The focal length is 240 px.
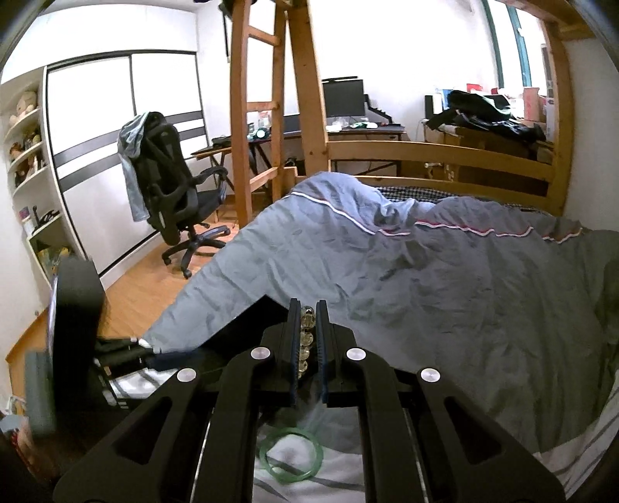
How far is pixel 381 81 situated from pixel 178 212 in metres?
1.85

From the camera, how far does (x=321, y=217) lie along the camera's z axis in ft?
1.86

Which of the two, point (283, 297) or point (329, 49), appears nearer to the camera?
point (283, 297)

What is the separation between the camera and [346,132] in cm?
150.9

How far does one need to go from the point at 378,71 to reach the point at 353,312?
204.1cm

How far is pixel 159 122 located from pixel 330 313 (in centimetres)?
137.7

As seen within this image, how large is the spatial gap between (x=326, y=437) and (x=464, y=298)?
12.57 inches

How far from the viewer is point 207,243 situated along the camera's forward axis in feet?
5.33

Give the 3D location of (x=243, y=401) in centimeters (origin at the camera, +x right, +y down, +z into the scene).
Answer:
(-1.8, 4.1, 5.4)

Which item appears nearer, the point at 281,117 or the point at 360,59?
the point at 281,117

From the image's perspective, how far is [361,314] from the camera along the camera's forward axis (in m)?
0.37

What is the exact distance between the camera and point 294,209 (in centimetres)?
57.0

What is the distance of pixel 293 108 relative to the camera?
1929mm

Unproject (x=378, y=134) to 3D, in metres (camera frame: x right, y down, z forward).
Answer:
(0.476, -0.798, 1.473)

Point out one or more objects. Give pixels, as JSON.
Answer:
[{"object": "translucent green bangle", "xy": [290, 453]}]

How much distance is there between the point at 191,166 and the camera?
1.97 meters

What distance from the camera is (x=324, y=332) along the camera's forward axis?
92 millimetres

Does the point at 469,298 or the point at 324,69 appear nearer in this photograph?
the point at 469,298
